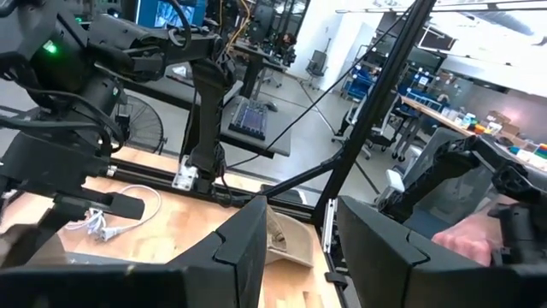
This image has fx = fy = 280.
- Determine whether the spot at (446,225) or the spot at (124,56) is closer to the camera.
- The nearer one is the spot at (124,56).
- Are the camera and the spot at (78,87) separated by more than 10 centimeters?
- yes
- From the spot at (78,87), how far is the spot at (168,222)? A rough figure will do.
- It comes to 46 centimeters.
